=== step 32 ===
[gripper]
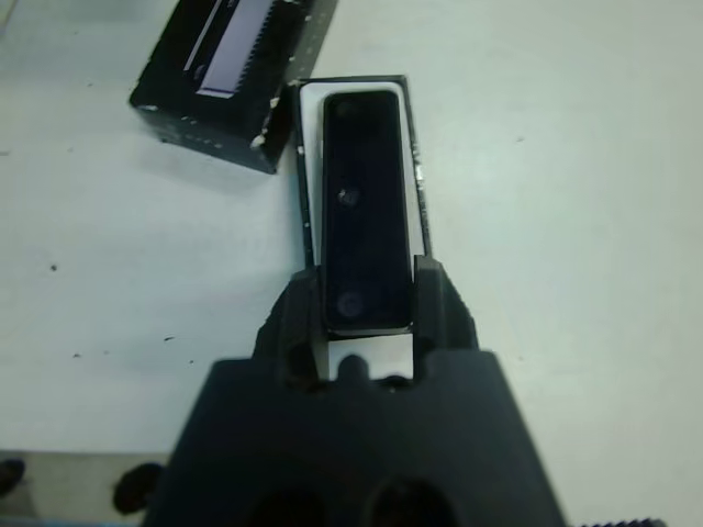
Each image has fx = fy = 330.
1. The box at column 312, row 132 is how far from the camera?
Roughly 0.129 m
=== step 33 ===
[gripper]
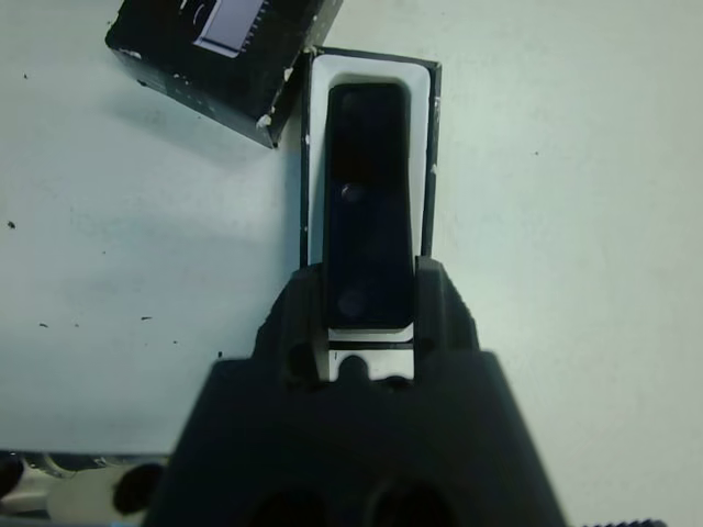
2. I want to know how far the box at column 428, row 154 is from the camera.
Roughly 0.119 m
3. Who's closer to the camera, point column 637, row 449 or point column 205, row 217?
Point column 205, row 217
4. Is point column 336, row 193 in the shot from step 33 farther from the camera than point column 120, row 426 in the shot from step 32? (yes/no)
No
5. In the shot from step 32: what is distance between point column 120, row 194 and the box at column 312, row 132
Roughly 0.092 m
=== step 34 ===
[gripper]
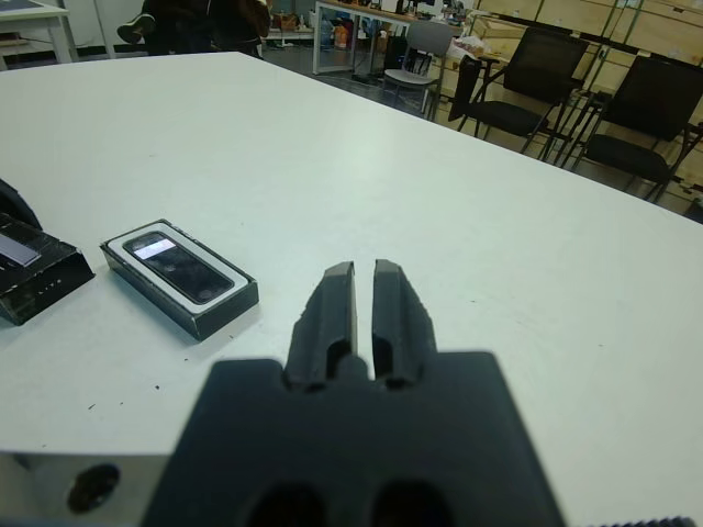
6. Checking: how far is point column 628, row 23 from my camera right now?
Roughly 2.081 m
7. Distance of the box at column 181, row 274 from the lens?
Roughly 0.219 m
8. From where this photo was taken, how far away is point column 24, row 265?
Roughly 0.198 m
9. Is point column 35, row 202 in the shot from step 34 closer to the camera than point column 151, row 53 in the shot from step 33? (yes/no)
No
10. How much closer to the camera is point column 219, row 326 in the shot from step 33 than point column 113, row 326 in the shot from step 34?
0.072 m
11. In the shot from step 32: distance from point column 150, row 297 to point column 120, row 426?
Roughly 0.053 m
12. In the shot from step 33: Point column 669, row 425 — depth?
Roughly 0.181 m
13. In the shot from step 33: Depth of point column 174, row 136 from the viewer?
Roughly 0.125 m
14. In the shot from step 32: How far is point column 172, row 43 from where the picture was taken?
Roughly 0.128 m
